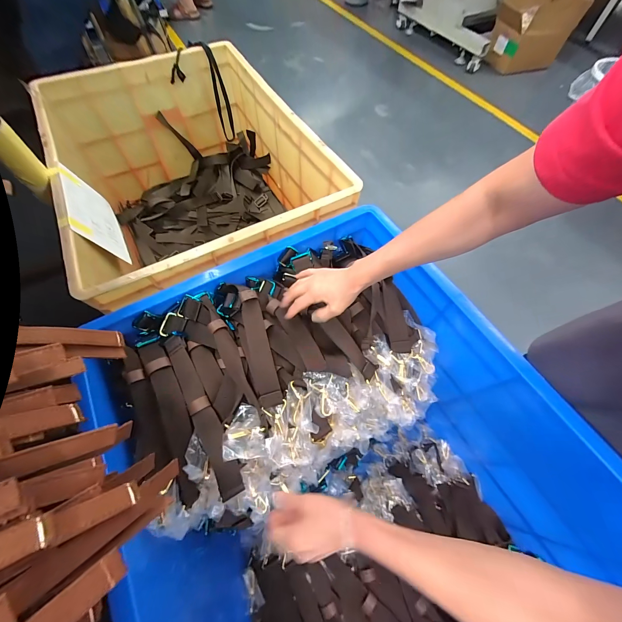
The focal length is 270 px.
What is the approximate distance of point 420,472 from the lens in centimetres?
70.1

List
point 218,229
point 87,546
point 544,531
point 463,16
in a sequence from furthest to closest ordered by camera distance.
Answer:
1. point 463,16
2. point 218,229
3. point 544,531
4. point 87,546

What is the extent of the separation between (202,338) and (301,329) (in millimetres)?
170

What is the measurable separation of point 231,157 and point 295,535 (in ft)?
4.152

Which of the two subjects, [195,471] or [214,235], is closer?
[195,471]

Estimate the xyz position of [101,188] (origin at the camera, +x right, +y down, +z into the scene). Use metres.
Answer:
(-0.845, -0.495, 1.109)

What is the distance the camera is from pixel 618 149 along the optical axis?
0.628 feet

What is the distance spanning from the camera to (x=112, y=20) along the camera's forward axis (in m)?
1.038

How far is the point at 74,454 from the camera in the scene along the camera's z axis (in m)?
0.189

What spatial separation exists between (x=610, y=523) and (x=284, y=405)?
62.6 cm

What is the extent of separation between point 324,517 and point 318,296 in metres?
0.280

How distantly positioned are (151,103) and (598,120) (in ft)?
4.110

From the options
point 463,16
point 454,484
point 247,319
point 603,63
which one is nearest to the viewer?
point 247,319

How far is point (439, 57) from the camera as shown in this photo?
185.8cm

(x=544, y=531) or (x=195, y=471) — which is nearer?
(x=195, y=471)

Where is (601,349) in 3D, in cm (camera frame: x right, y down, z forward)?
(43.2, 5.7, 40.8)

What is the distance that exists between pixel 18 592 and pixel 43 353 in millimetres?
133

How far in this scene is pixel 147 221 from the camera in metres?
1.045

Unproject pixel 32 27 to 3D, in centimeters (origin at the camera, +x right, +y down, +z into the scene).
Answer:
(-102.1, -103.7, 100.5)

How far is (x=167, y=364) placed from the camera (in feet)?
1.480

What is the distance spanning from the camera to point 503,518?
66.3 centimetres

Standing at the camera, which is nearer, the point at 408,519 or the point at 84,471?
the point at 84,471

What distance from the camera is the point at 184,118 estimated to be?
3.442ft
